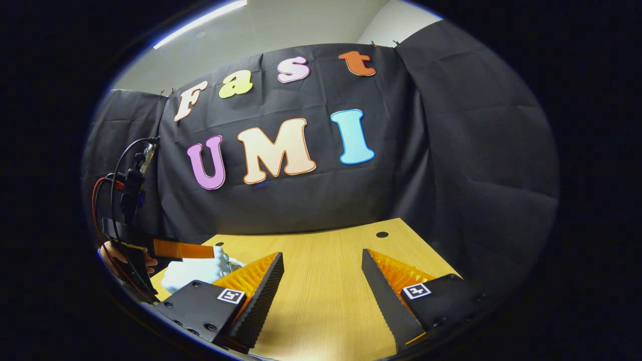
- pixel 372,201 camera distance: 77.8 centimeters.
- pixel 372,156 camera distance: 73.7 centimeters.
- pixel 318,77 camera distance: 70.2 centimeters.
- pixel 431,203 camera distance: 75.6 centimeters.
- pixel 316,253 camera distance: 61.2 centimeters.
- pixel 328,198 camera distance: 77.5 centimeters.
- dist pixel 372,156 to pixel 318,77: 59.7 centimeters.
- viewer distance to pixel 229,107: 70.1 centimeters.
